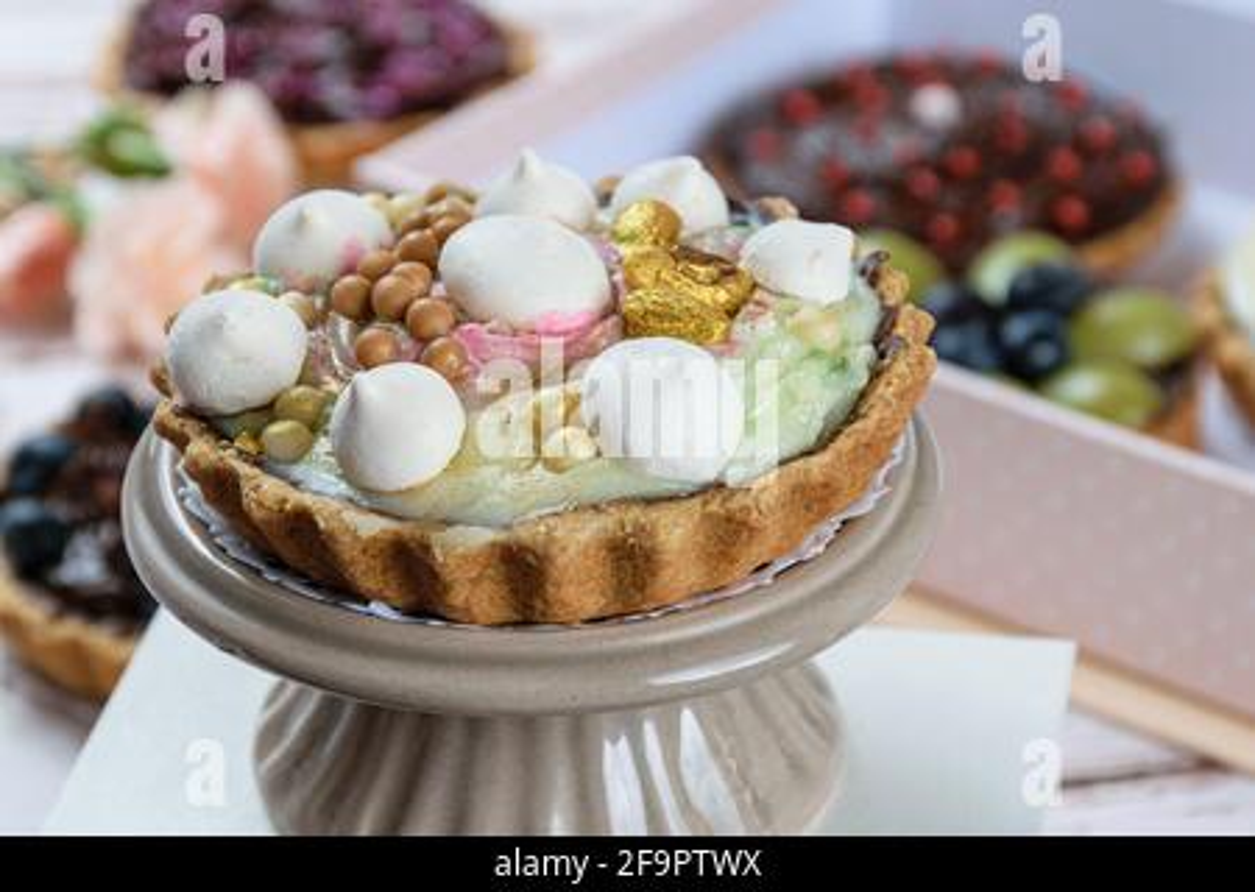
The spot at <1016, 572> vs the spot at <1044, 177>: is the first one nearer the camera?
Yes
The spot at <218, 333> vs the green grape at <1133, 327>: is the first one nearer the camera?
Yes
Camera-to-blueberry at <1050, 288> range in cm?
58.8
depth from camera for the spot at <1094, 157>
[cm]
67.2
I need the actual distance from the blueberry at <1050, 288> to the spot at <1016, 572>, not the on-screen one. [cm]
9.1
